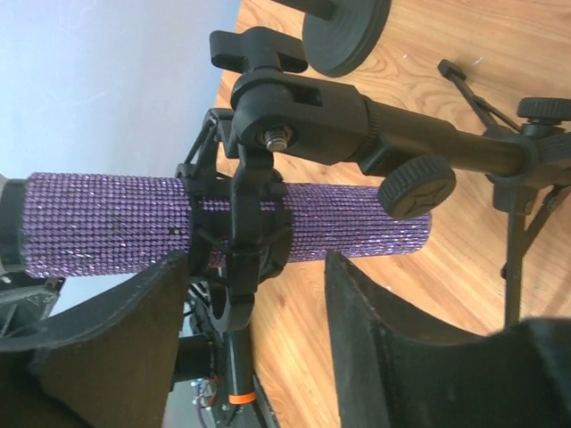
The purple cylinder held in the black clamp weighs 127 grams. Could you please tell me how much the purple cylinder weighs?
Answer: 127 grams
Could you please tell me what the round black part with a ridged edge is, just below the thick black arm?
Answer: A tightening knob
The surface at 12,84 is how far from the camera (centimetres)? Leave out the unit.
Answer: 52.5
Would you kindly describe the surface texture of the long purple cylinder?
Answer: It is covered in rows of tiny, sparkling, bead-like studs.
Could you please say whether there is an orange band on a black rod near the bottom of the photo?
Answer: Yes, a black rod near the bottom has an orange band around it.
